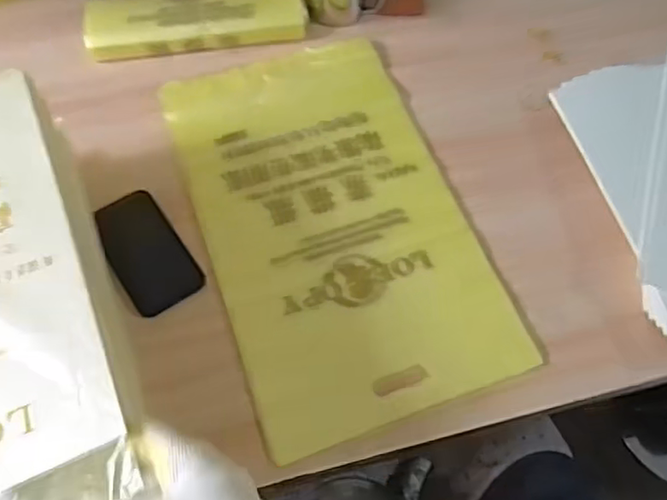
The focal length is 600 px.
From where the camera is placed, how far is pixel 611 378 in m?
0.62

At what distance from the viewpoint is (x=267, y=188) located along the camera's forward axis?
738 millimetres

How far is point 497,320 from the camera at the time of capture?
64.8 cm

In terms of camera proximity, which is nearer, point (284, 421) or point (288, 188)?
point (284, 421)

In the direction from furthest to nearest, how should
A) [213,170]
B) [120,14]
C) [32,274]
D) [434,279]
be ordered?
1. [120,14]
2. [213,170]
3. [434,279]
4. [32,274]

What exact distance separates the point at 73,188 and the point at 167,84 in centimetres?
23.9

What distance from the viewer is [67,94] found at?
85.5 cm

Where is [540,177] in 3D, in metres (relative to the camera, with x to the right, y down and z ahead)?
(0.263, -0.092, 0.759)

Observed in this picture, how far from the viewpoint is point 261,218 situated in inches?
28.03

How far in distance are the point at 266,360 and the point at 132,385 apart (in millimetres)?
134

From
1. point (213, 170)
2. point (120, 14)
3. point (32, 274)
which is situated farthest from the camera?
point (120, 14)

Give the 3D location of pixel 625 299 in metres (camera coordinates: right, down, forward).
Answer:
(0.329, 0.055, 0.669)

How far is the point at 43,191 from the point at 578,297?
555 mm

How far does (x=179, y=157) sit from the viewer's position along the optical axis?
761 mm

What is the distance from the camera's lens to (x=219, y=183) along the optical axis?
2.429ft

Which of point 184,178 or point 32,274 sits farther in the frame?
point 184,178

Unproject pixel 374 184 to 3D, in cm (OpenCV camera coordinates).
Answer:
(5.1, -8.1, 74.5)

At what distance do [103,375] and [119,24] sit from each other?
571mm

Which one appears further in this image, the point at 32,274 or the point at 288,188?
the point at 288,188

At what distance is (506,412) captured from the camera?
24.72 inches

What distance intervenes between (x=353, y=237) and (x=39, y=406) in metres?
0.38

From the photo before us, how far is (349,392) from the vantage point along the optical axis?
61.0 centimetres

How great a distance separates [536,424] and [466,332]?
16.6 centimetres
